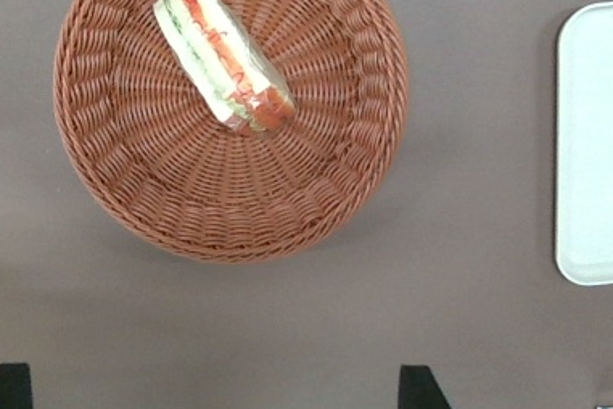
Prompt: For the basket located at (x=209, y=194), what's the left/right correction for the gripper?
Response: Left by 38 mm

Prompt: find the forward offset of the basket from the fingertips along the gripper's axis
Response: 415 mm

